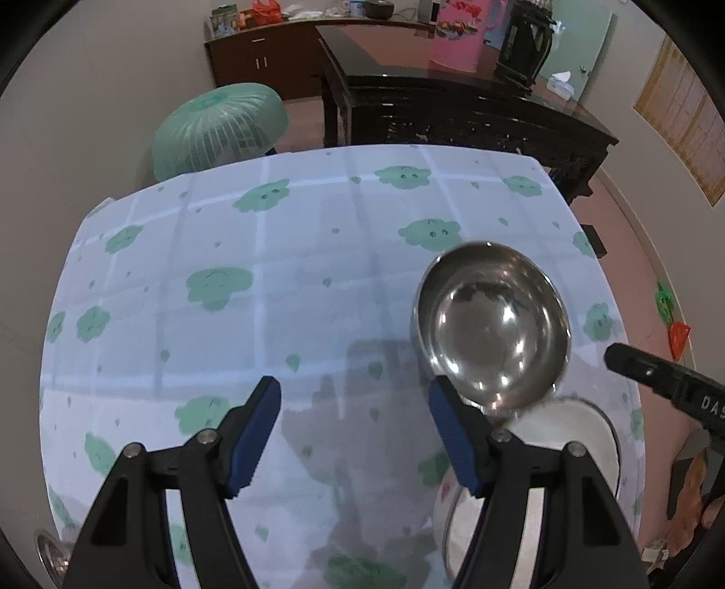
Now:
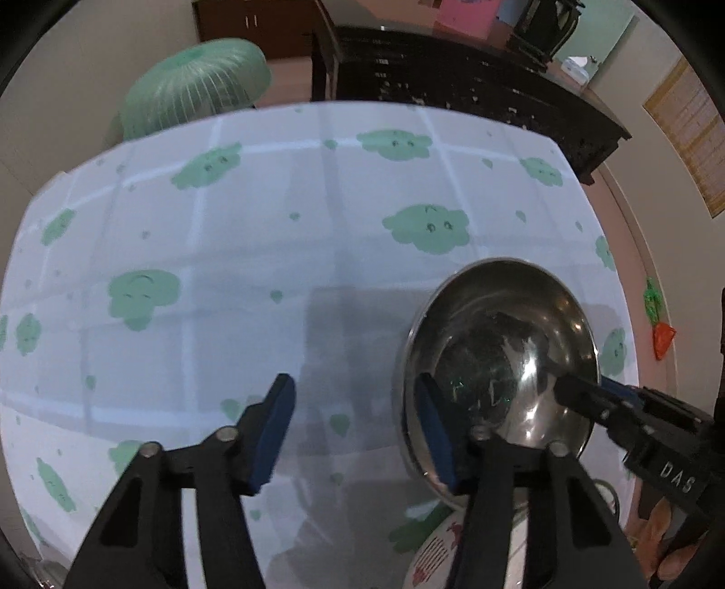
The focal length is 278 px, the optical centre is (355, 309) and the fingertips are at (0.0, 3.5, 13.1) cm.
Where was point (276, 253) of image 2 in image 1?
[324, 255]
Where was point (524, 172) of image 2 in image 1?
[507, 188]
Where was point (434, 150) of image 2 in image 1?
[433, 178]
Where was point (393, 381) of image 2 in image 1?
[412, 336]
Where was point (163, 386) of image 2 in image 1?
[238, 350]
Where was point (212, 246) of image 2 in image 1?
[275, 251]
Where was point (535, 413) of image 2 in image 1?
[526, 368]
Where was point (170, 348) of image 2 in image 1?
[245, 321]
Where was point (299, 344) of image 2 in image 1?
[344, 314]
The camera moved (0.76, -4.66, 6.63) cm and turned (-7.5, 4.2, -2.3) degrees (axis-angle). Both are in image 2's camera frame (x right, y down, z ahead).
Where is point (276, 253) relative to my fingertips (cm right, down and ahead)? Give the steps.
In image 1: (324, 255)
Lens distortion: small
Corrected for the turn = (324, 255) rotated by (7.5, -4.2, 2.3) degrees = (305, 213)
Shift in y = 213 - 253 = -40 px
Pixels from centre = 213 - 309 = -96 px
Depth = (focal length * move down - pixels from centre * move ahead) / shift = (278 * (-4.66) - (-96) * 6.63) / (-40) = (-1295.48 - (-636.48)) / (-40) = -659 / (-40) = 16.5 cm
Right of the camera: about -4.9 cm
Down from the camera: about -3.4 cm
Offset = (right, down, depth) - fingertips = (-4.9, -3.4, 16.5) - (0.0, 3.5, 13.1) = (-4.9, -6.9, 3.4) cm
Between the fingers? no
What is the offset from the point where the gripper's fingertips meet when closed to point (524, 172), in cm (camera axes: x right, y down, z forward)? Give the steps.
In image 1: (507, 188)
Lens distortion: too large to triangulate
Depth by eye: about 22.3 cm
Right of the camera: about 17.6 cm
Down from the camera: about -14.2 cm
Offset = (right, down, depth) - fingertips = (17.6, -14.2, 22.3) - (0.0, 3.5, 13.1) = (17.6, -17.7, 9.2) cm
Between the fingers? no
